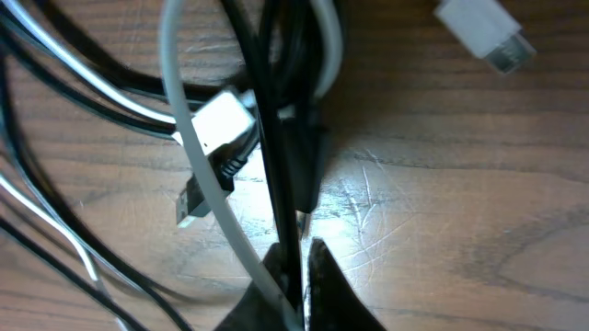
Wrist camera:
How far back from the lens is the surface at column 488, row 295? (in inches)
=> 5.0 in
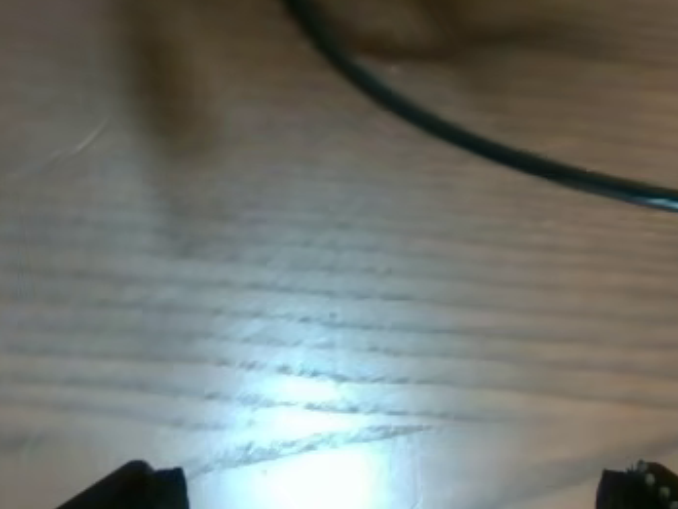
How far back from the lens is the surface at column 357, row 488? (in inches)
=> 7.3 in
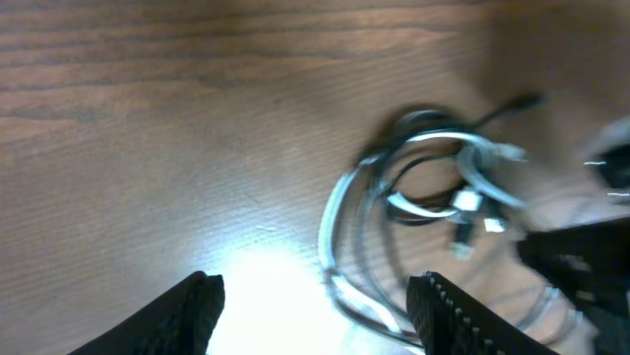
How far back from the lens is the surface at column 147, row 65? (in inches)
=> 8.2 in
